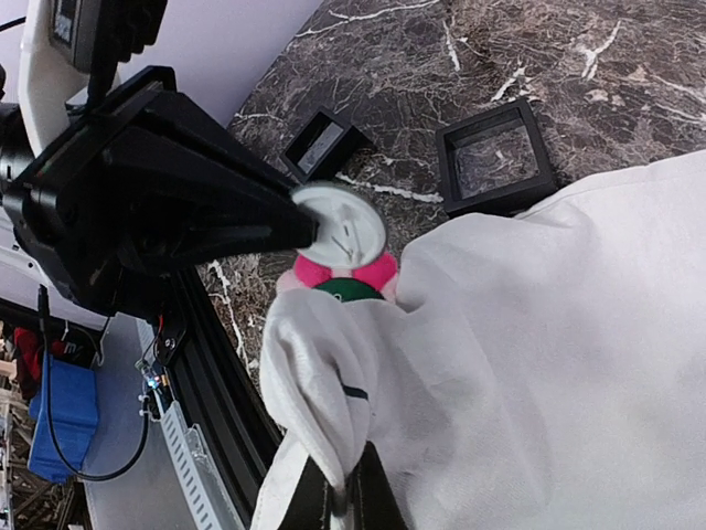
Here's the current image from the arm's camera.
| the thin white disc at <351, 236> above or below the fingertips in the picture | Above. |
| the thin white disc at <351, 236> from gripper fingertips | 0.07 m. |
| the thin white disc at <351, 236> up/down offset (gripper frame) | Up by 0.04 m. |
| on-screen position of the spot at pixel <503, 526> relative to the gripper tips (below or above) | Below. |
